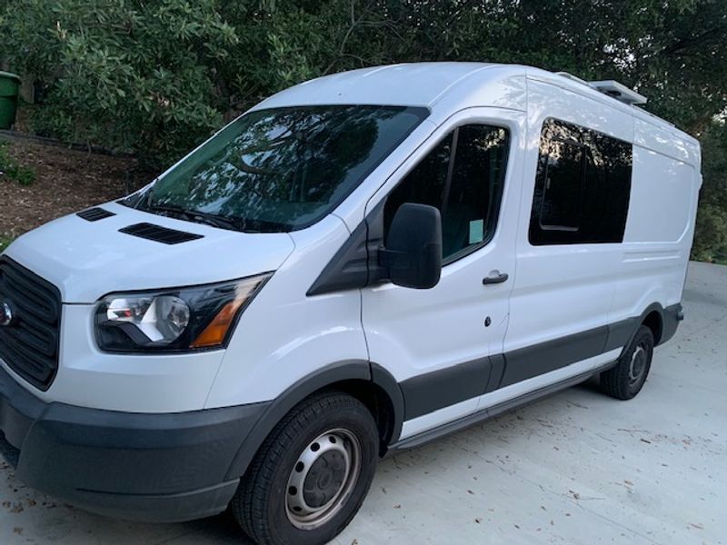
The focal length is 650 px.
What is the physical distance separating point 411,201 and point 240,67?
463 cm

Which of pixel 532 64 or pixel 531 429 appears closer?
pixel 531 429

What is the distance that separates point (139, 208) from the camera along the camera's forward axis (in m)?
3.32

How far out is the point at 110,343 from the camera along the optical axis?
7.84 ft

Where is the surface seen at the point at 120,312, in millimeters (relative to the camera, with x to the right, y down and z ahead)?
(-888, 144, 2387)

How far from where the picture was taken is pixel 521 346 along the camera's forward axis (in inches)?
153

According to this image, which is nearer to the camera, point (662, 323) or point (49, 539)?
point (49, 539)

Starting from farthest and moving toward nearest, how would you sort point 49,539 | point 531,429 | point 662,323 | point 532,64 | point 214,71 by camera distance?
point 532,64
point 214,71
point 662,323
point 531,429
point 49,539

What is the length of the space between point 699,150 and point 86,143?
27.3ft

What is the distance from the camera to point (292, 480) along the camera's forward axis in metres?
2.81

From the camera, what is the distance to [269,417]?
257cm

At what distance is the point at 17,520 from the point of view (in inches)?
117

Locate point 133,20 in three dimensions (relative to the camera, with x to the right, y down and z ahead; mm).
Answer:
(-2023, -2214, 5738)

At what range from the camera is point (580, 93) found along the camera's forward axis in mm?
4254

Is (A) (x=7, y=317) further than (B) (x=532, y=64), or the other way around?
(B) (x=532, y=64)

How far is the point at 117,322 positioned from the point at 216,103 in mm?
5290

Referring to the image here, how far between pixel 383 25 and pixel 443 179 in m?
5.28

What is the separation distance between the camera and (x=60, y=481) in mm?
2393

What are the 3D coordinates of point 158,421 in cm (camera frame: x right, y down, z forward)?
(-74, 54, 236)

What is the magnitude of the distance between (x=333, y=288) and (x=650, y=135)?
12.0 feet

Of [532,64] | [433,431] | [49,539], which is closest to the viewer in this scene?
[49,539]

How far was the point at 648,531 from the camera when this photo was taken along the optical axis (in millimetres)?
3520

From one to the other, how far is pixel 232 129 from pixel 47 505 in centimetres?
225
